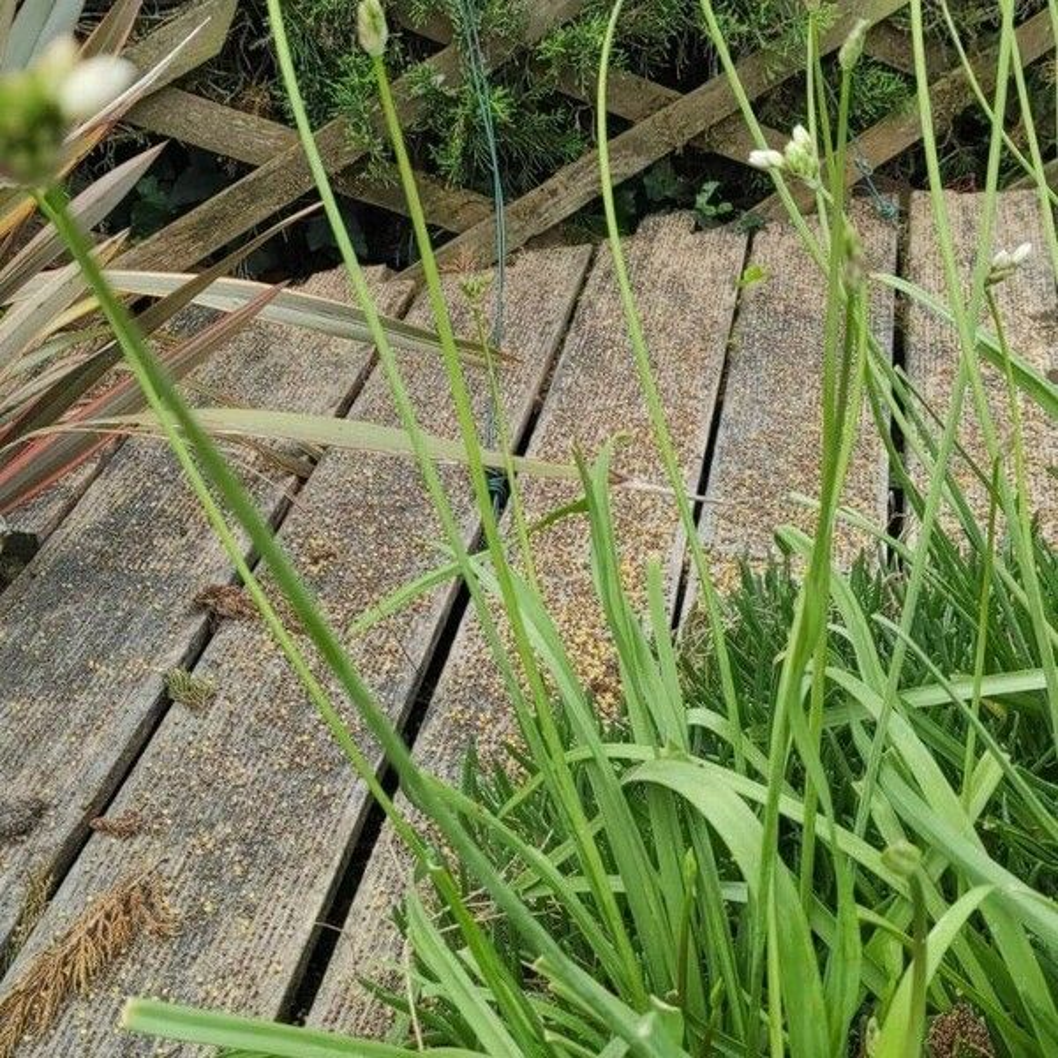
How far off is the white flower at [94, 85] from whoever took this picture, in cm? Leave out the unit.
48.7
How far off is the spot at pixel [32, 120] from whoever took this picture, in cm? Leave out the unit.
47.9
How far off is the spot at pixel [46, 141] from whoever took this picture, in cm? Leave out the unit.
48.2
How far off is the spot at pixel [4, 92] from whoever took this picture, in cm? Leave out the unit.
48.1
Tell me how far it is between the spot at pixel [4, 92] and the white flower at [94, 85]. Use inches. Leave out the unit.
0.8
